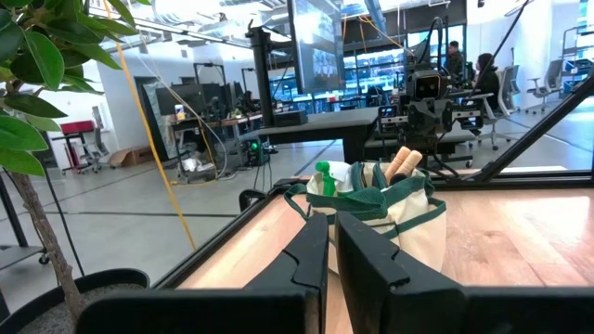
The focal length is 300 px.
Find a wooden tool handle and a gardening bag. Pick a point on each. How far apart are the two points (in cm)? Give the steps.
Wooden tool handle: at (413, 159), depth ~ 42.6 cm
Gardening bag: at (399, 209), depth ~ 32.3 cm
Gap across the image ~ 7.9 cm
Depth gap = 42.6 - 32.3 = 10.3 cm
Straight-line distance = sqrt(gap across the image**2 + depth gap**2) = sqrt(7.9**2 + 10.3**2) = 13.0 cm
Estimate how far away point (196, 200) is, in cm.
360.4
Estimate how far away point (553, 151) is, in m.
3.26
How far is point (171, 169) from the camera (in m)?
5.07
